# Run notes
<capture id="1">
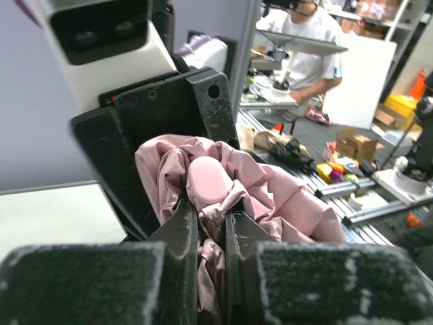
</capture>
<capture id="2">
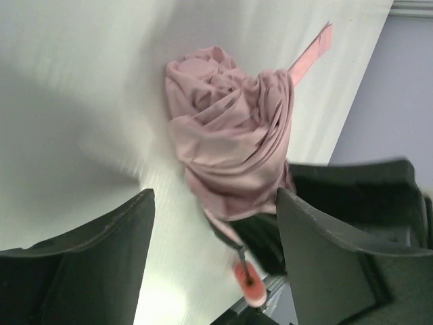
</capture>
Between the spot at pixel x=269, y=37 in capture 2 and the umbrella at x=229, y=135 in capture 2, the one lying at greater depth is the spot at pixel x=269, y=37 in capture 2.
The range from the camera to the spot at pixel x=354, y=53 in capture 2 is 0.5 meters.
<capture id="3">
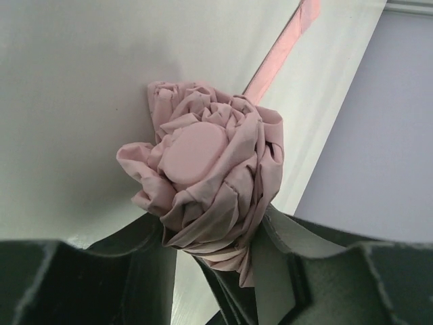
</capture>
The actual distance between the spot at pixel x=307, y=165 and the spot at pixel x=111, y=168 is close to 0.5 meters.
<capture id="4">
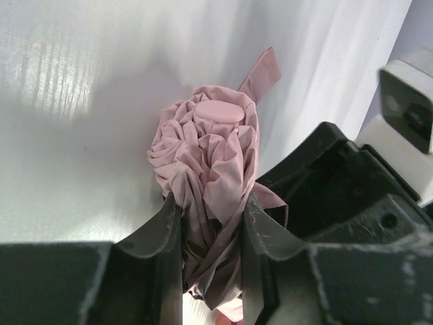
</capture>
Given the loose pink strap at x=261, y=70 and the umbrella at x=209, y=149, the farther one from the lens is the loose pink strap.
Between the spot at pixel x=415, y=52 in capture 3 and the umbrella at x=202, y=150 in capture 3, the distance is 0.8 meters.
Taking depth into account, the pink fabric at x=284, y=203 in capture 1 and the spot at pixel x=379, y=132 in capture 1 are 3.8 meters apart.
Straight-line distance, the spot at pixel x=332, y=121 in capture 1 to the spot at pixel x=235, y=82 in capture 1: 3.2 meters.
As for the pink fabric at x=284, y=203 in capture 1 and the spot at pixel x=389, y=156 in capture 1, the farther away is the spot at pixel x=389, y=156 in capture 1.
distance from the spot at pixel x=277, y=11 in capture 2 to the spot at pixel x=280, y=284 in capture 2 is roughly 0.7 meters
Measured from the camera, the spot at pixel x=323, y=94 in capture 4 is 0.3 meters away.
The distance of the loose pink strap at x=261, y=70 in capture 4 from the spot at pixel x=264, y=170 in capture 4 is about 0.1 meters.
